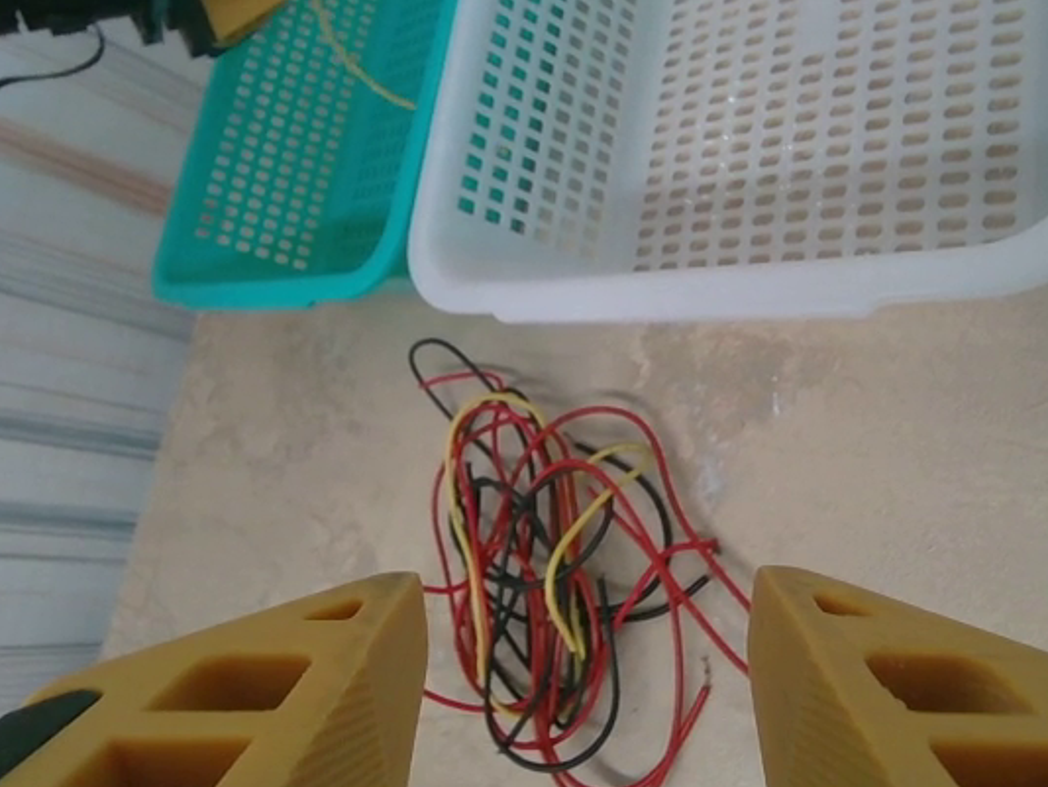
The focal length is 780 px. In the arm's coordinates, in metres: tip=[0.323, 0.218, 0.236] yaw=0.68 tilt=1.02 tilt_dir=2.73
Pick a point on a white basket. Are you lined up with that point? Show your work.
White basket: pixel (750, 85)
Spot straight below the gripper: (991, 630)
Gap right in the picture: about -0.058 m
Gap up in the picture: about 0.243 m
Picture right, in the arm's axes = (cos(yaw), sin(yaw)) = (cos(0.68), sin(0.68)) = (0.778, 0.629)
Picture up, in the arm's axes = (-sin(yaw), cos(yaw)) = (-0.629, 0.778)
Move = gap right * picture right + gap up * picture up = -0.058 * (0.778, 0.629) + 0.243 * (-0.629, 0.778) = (-0.198, 0.153) m
Target = tip + move = (0.323, 0.218) + (-0.198, 0.153) = (0.125, 0.371) m
Length of the move = sqrt((-0.198)^2 + 0.153^2) = 0.250 m
Lined up (within 0.02 m)? 0.250 >= 0.02, so no
